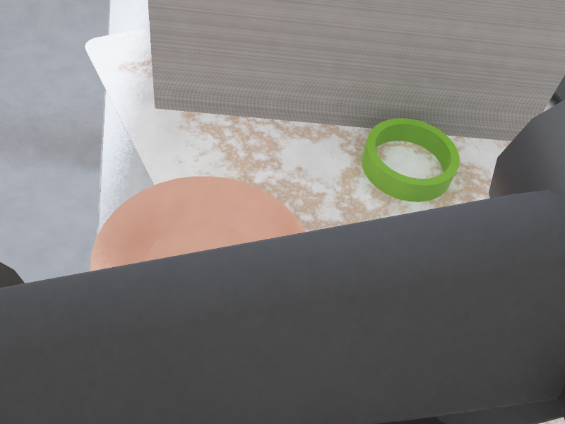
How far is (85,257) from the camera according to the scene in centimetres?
128.4

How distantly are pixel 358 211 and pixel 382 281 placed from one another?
356 mm

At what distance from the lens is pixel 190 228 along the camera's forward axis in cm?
52.6

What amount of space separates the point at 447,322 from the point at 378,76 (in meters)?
0.422

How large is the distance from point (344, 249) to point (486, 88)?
17.26 inches

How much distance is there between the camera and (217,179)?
1.777 ft

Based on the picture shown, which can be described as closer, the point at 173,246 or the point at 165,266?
the point at 165,266

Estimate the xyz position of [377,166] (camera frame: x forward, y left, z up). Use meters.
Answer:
(0.574, -0.091, 0.043)

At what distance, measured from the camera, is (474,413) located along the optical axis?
9.45 inches

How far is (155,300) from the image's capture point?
0.230m

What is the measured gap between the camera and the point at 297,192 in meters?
0.573

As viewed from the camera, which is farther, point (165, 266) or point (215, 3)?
point (215, 3)

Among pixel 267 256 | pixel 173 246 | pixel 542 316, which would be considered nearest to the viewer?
pixel 542 316

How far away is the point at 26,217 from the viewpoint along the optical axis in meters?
1.333

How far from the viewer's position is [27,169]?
1.420 meters

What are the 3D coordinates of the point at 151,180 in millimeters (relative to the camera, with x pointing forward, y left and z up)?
(562, 122, 29)

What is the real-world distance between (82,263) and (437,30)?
0.958m

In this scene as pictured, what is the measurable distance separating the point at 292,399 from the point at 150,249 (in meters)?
0.315

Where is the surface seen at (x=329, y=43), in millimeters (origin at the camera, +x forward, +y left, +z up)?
(562, -44, 157)

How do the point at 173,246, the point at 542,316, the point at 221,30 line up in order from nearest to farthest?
the point at 542,316 → the point at 173,246 → the point at 221,30

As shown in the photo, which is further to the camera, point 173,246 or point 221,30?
point 221,30

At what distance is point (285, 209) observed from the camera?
0.529 metres

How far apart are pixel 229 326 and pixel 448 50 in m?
0.436
